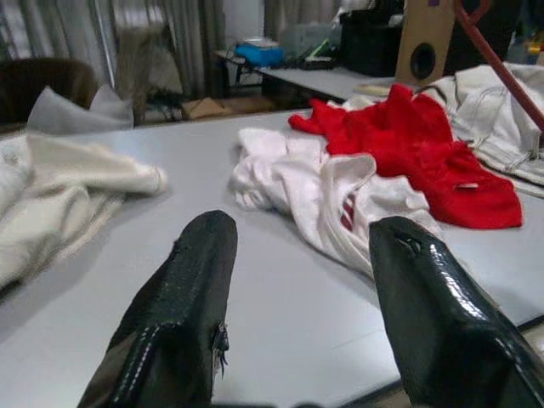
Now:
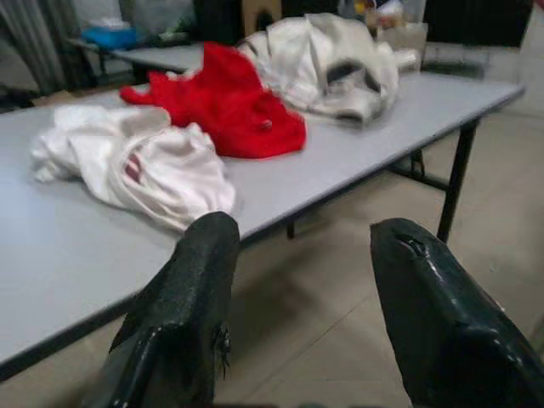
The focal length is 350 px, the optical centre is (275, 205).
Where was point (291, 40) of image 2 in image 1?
[487, 90]
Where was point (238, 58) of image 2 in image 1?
[428, 104]
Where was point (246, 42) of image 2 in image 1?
[433, 86]
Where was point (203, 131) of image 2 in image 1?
[414, 188]
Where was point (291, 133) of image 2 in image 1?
[504, 203]
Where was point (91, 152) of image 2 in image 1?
[300, 190]
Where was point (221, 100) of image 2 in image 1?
[411, 148]
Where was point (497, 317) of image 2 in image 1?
on the gripper
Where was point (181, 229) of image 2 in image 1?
hidden
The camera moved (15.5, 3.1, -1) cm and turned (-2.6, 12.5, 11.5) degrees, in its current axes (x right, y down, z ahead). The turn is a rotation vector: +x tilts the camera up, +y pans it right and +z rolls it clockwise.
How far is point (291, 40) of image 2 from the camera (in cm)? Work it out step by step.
Same point in image 1: (487, 90)
Lens distortion: small
Corrected for the turn = (487, 90) rotated by (2.6, -12.5, -11.5) degrees = (371, 54)
Parallax in x = 371 − 291 = 80 px
Pixels from centre = 371 − 275 = 96 px
Depth = (focal length × move right − pixels from centre × move ahead) ÷ parallax = (350 × 15.5 − 96 × (-1)) ÷ 80 = (5425 − (-96)) ÷ 80 = 5521 ÷ 80 = 69.0 cm
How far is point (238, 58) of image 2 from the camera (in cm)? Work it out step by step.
Same point in image 1: (428, 104)
Lens distortion: small
Corrected for the turn = (428, 104) rotated by (2.6, -12.5, -11.5) degrees = (323, 73)
Parallax in x = 323 − 238 = 85 px
Pixels from centre = 323 − 275 = 48 px
Depth = (focal length × move right − pixels from centre × move ahead) ÷ parallax = (350 × 15.5 − 48 × (-1)) ÷ 85 = (5425 − (-48)) ÷ 85 = 5473 ÷ 85 = 64.4 cm
